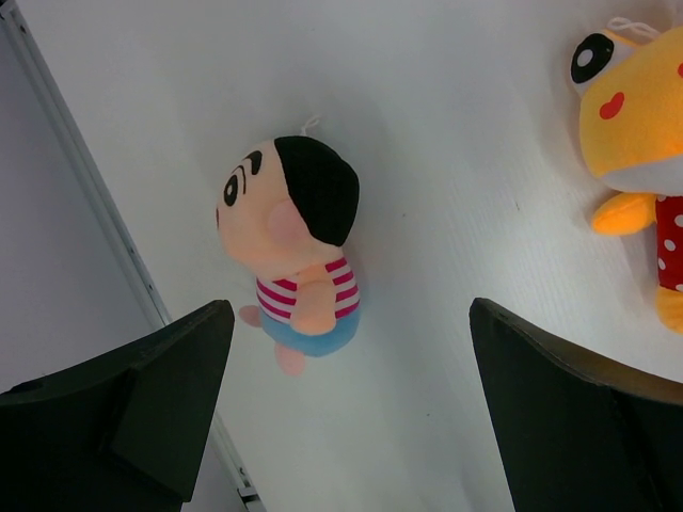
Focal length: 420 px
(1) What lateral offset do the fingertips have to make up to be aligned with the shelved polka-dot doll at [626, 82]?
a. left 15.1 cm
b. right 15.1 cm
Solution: b. right 15.1 cm
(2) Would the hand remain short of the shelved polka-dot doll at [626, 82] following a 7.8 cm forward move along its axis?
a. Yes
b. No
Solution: a. Yes
